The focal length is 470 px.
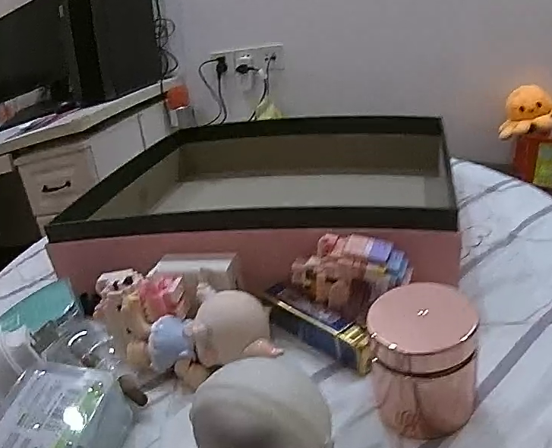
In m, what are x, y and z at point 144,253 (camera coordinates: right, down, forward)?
(-0.085, 0.016, 0.296)

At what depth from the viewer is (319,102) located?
1507 mm

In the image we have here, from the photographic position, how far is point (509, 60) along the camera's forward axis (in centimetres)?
125.2

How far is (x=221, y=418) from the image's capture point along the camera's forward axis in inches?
5.25

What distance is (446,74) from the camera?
1.34 meters

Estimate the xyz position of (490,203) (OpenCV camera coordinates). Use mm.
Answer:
(179, -23, 371)

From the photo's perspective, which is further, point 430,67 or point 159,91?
point 159,91

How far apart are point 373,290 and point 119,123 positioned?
123.8 cm

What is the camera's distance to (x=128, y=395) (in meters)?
0.21

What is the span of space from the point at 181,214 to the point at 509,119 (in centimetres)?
122.5

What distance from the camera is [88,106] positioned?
135.3cm

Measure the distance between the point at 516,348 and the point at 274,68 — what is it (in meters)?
1.42

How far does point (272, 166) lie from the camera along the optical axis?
498 mm

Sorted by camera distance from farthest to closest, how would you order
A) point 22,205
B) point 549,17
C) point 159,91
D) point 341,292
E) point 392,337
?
1. point 22,205
2. point 159,91
3. point 549,17
4. point 341,292
5. point 392,337

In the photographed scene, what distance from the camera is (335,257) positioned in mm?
235

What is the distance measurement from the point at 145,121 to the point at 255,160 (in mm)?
1040

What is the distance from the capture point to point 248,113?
158.1 cm

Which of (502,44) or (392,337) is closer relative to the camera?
(392,337)

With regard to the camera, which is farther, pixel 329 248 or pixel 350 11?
pixel 350 11

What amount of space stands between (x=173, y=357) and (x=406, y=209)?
14.3 cm

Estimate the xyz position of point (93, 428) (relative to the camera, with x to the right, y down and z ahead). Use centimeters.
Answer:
(-8.2, 8.1, 17.8)

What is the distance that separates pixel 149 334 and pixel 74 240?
11.7cm

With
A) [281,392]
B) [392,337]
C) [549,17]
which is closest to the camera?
[281,392]
